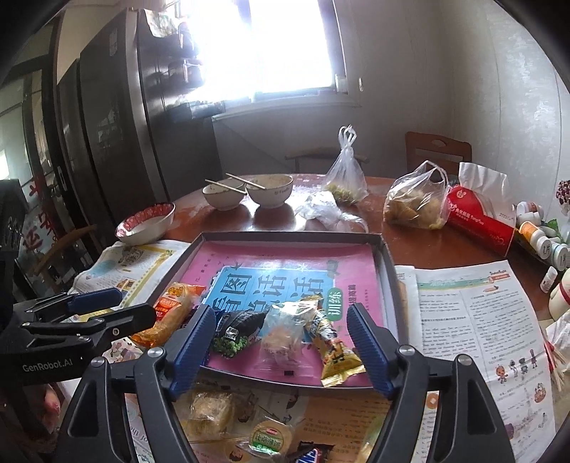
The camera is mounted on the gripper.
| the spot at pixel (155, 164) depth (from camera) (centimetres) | 81.3 |
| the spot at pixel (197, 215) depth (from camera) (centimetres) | 54.1 |
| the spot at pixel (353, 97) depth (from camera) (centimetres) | 97.3 |
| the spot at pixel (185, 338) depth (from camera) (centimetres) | 8.4 |
